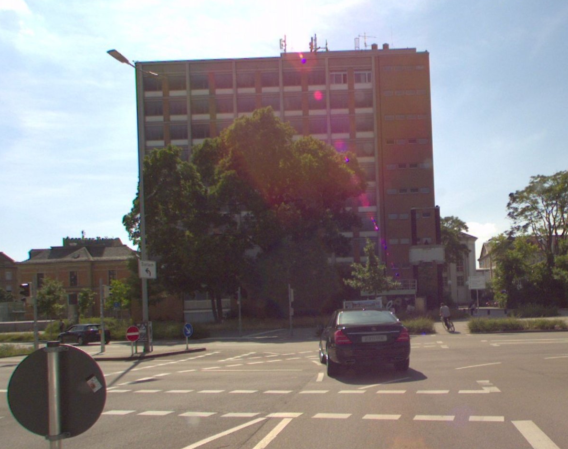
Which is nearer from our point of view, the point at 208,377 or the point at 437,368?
the point at 437,368

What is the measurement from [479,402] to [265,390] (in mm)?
4254

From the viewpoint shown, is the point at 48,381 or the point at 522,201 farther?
the point at 522,201

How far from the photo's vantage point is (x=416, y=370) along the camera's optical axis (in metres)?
10.1

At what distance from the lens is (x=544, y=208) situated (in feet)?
170

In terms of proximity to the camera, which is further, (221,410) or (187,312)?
(187,312)

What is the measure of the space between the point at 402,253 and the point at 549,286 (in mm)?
21424

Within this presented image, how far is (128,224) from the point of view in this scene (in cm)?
4470

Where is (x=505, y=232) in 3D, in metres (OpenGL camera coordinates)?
(27.95, -0.46, -54.83)

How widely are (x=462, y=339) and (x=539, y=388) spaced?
1453 cm

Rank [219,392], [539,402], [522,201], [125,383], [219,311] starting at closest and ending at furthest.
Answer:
[539,402] < [219,392] < [125,383] < [219,311] < [522,201]

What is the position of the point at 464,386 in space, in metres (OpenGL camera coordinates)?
(3.13, -2.78, -7.43)

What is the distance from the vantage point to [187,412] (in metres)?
7.24

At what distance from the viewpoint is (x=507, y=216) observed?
5182cm

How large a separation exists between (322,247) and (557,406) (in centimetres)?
3744

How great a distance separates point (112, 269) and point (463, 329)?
73155 mm

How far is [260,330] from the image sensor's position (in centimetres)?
3929

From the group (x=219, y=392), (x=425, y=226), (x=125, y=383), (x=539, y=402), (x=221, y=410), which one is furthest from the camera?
(x=425, y=226)

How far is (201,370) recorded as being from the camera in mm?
13222

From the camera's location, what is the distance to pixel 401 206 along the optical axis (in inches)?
2617

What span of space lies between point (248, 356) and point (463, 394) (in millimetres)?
12015

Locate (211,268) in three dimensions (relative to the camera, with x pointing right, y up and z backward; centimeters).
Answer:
(-544, -356, -3950)

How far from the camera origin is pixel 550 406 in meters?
5.35
